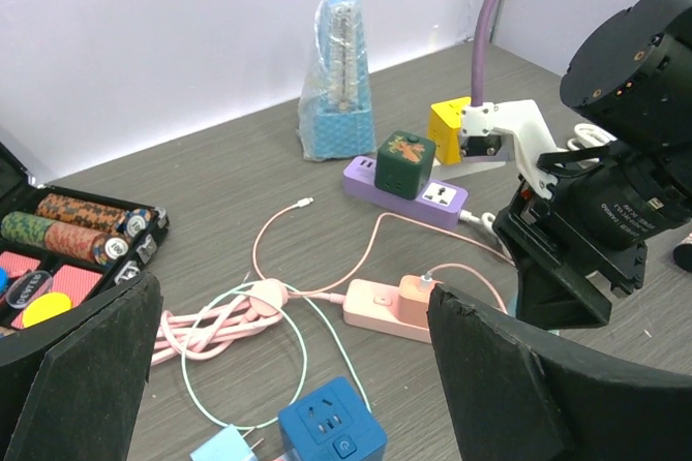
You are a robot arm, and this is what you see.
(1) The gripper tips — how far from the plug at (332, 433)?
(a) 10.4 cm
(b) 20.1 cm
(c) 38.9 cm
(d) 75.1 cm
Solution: b
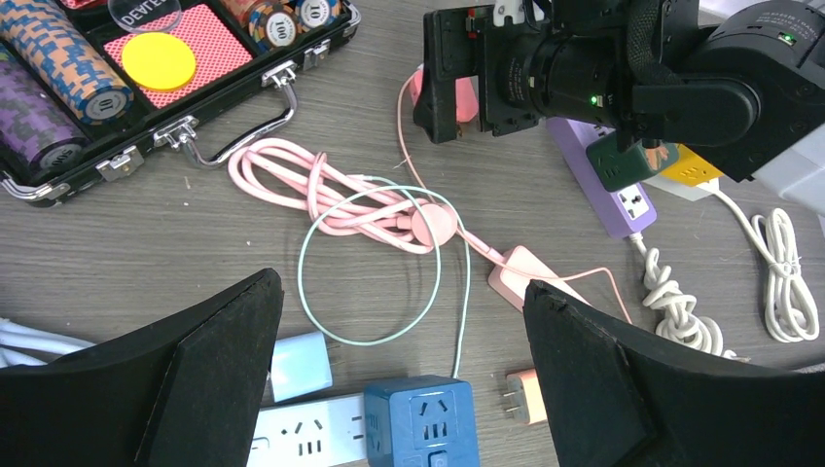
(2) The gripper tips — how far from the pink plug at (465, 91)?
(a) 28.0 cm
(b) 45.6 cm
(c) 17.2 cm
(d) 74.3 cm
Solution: a
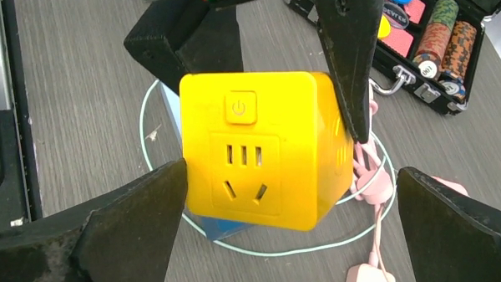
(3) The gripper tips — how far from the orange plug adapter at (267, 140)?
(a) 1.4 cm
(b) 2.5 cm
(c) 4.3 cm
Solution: b
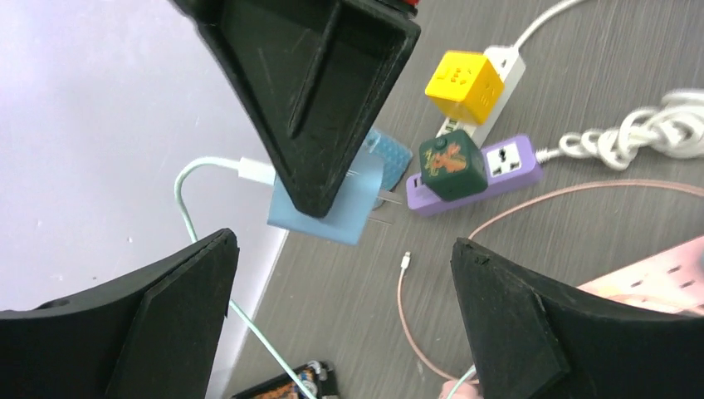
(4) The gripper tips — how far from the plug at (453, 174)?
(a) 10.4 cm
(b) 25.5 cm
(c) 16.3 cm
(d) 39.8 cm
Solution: b
